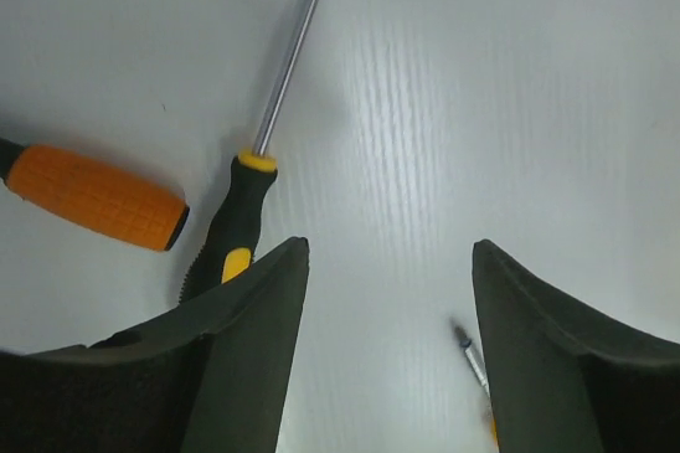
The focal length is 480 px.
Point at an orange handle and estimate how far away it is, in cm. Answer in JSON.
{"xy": [103, 197], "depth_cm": 18.8}
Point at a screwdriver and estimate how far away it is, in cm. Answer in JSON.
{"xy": [232, 235], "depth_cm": 20.9}
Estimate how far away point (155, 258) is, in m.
0.225
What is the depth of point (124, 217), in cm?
19.3
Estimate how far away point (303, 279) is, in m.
0.144
